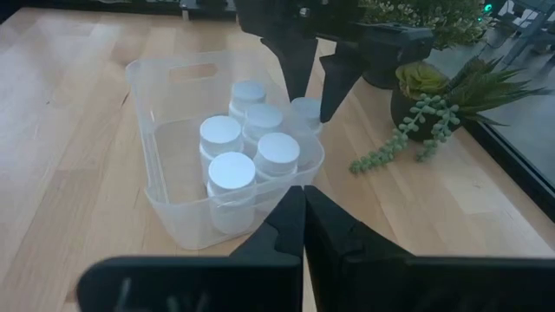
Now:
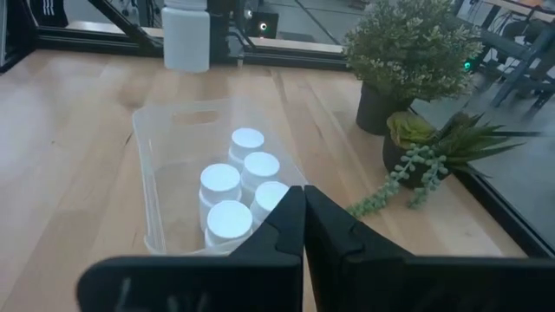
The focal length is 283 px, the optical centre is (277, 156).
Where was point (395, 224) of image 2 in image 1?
[402, 178]
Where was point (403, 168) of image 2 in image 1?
[412, 120]
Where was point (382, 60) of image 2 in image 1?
[393, 3]
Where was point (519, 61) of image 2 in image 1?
[536, 14]
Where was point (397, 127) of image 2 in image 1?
[407, 77]
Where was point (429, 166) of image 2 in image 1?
[440, 117]
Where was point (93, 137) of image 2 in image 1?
[88, 97]
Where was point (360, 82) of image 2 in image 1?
hidden
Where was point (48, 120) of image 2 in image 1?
[41, 81]
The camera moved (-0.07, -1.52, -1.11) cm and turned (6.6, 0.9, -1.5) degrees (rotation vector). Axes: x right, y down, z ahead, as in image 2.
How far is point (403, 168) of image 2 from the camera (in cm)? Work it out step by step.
Match in image 1: (412, 120)
Lens distortion: small
Without the rotation = (412, 120) rotated by (-6.6, -0.9, 1.5) degrees = (406, 156)
Disparity in y = 156 − 168 = -12 px
Pixels from centre = 156 − 156 = 0 px
Depth = (focal length × move down − pixels from centre × move ahead) / disparity = (283 × (-1.52) − 0 × (-1.11)) / (-12) = (-430.16 − 0) / (-12) = -430.16 / (-12) = 35.8 cm
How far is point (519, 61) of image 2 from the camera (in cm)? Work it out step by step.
Match in image 1: (536, 14)
Lens distortion: small
Without the rotation = (536, 14) rotated by (-6.6, -0.9, 1.5) degrees = (519, 61)
Disparity in x = 519 − 519 = 0 px, too small to triangulate
Depth by eye ≈ 292.6 cm
